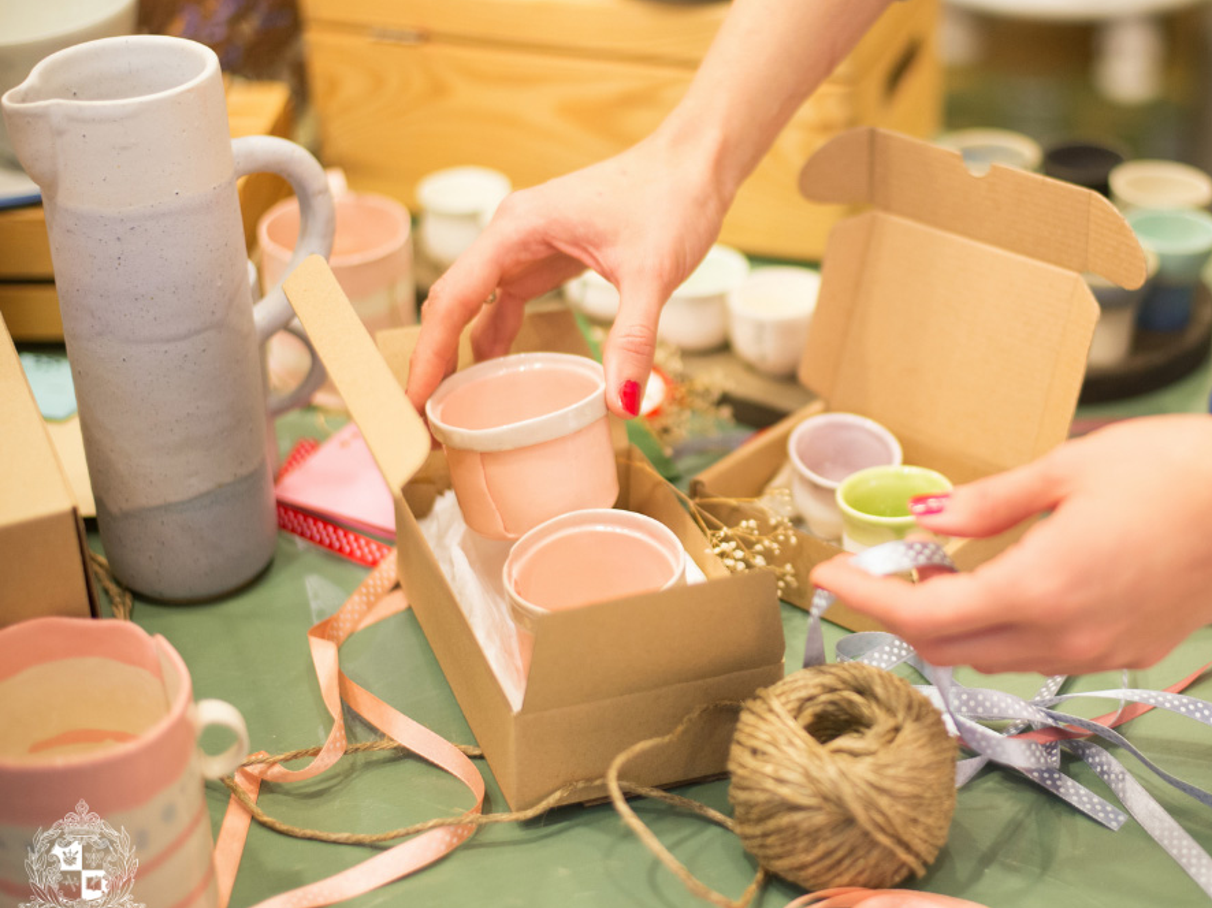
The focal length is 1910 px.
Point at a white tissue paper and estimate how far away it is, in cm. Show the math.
Pixel: (486, 588)
Opposite edges: (424, 520), (523, 703)
Size in the image = sqrt((523 - 424)**2 + (703 - 520)**2) = 208 px
Actual size ~ 7.9 cm
Depth = focal length * actual size / size in the image = 1910 * 7.9 / 208 = 72.5 cm
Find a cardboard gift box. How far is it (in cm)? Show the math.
Pixel: (582, 646)
Opposite edges: (286, 282), (714, 774)
Size in the image = sqrt((714 - 286)**2 + (774 - 282)**2) = 652 px
Actual size ~ 22.1 cm
Depth = focal length * actual size / size in the image = 1910 * 22.1 / 652 = 64.7 cm
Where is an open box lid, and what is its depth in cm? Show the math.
Pixel: (955, 300)
Opposite edges: (863, 129), (1041, 454)
Size in the image = sqrt((1041 - 863)**2 + (454 - 129)**2) = 371 px
Actual size ~ 15.7 cm
Depth = focal length * actual size / size in the image = 1910 * 15.7 / 371 = 80.8 cm
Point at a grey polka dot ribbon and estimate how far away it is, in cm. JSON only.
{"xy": [1105, 743], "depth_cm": 69.8}
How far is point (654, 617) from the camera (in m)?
0.63
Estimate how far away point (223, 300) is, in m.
0.70
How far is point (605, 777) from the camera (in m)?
0.66
